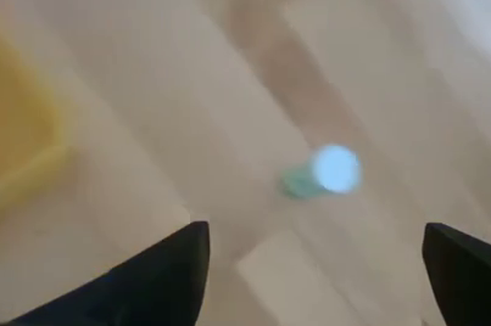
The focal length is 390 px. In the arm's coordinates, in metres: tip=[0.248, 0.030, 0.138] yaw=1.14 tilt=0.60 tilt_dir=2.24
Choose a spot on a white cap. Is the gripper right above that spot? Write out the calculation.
White cap: pixel (324, 173)
Spot straight below the gripper: (232, 235)
Gap right in the image ≈ 0.040 m
Gap up in the image ≈ 0.034 m
Image right, in the arm's axes = (cos(yaw), sin(yaw)) = (cos(1.14), sin(1.14)) = (0.418, 0.909)
Image up, in the arm's axes = (-sin(yaw), cos(yaw)) = (-0.909, 0.418)
Move = gap right * image right + gap up * image up = 0.040 * (0.418, 0.909) + 0.034 * (-0.909, 0.418) = (-0.014, 0.051) m
Target = tip + move = (0.248, 0.030) + (-0.014, 0.051) = (0.234, 0.081) m
Distance to move = sqrt((-0.014)^2 + 0.051^2) = 0.053 m
Lined up (within 0.02 m)? 0.053 >= 0.02, so no
